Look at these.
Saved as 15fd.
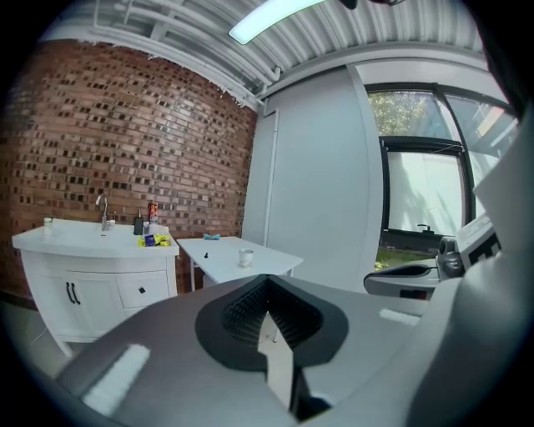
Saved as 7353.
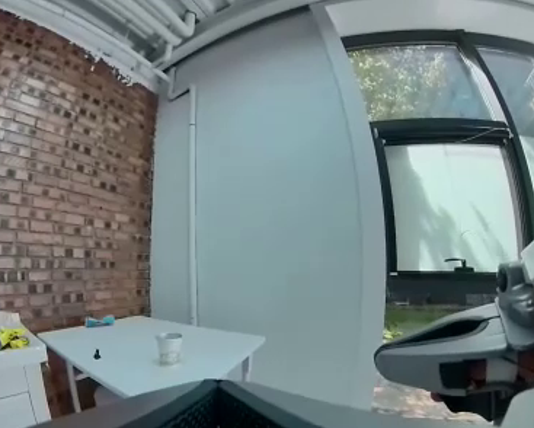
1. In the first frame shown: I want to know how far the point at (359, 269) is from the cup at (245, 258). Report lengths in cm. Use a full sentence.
The straight-line distance between the point at (359, 269) and the cup at (245, 258) is 78.7 cm.
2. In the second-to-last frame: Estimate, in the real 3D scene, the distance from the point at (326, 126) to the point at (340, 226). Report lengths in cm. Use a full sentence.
The actual distance between the point at (326, 126) and the point at (340, 226) is close to 88.3 cm.
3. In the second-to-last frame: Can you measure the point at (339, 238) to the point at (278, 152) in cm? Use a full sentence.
The distance of the point at (339, 238) from the point at (278, 152) is about 103.1 cm.
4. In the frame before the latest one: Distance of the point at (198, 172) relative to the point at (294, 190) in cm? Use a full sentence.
The distance of the point at (294, 190) from the point at (198, 172) is about 92.8 cm.
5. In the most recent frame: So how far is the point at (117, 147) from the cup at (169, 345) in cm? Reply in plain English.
Straight-line distance, the point at (117, 147) to the cup at (169, 345): 131.7 cm.
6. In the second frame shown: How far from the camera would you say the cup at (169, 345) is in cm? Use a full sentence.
The distance between the lens and the cup at (169, 345) is 45.8 cm.
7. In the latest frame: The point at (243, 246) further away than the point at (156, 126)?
Nope
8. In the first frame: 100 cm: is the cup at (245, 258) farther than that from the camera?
Nope
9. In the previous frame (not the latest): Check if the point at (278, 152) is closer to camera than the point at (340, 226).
Nope
